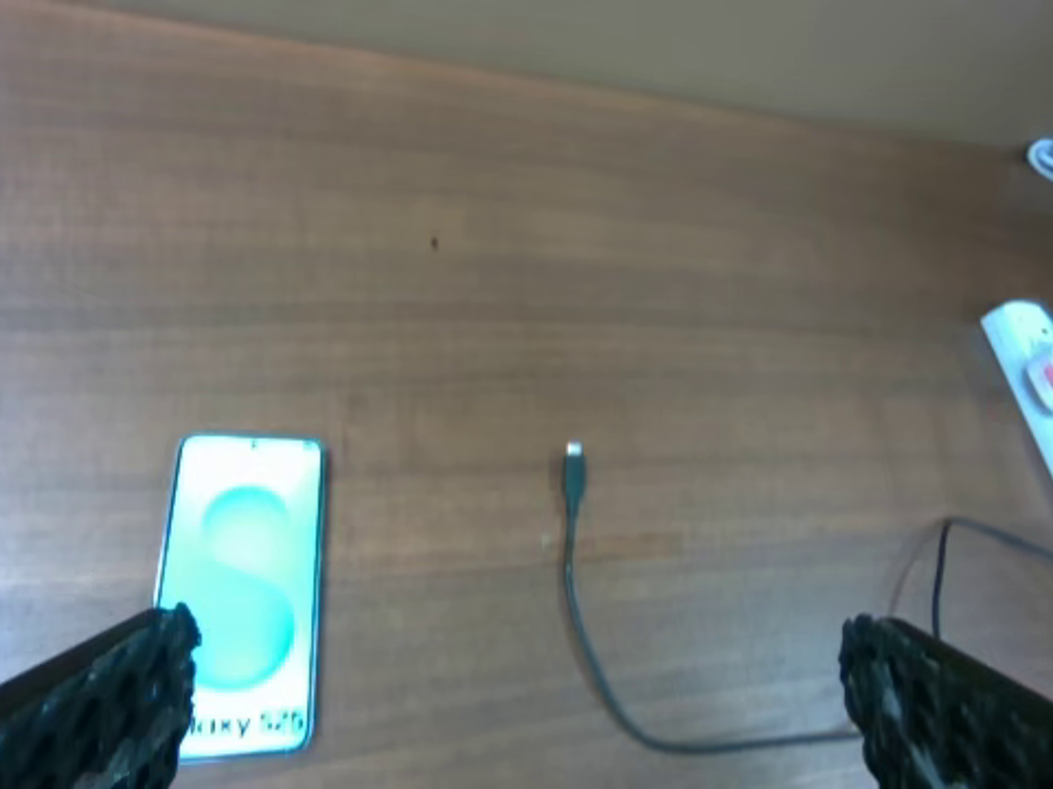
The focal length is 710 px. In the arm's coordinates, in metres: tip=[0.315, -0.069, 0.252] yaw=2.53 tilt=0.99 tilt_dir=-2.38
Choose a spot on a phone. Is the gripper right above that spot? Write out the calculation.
Phone: pixel (240, 551)
Where the gripper would land: (354, 741)
Error right in the picture ≈ -0.063 m
Error up in the picture ≈ 0.079 m
Picture right, in the arm's axes = (cos(yaw), sin(yaw)) = (cos(2.53), sin(2.53)) = (-0.819, 0.574)
Picture up, in the arm's axes = (-sin(yaw), cos(yaw)) = (-0.574, -0.819)
Move = error right · picture right + error up · picture up = -0.063 · (-0.819, 0.574) + 0.079 · (-0.574, -0.819) = (0.006, -0.101) m
Target = tip + move = (0.315, -0.069) + (0.006, -0.101) = (0.321, -0.170) m
Distance to move = √(0.006² + (-0.101)²) = 0.101 m
Lined up (within 0.02 m)? 0.101 ≥ 0.02, so no
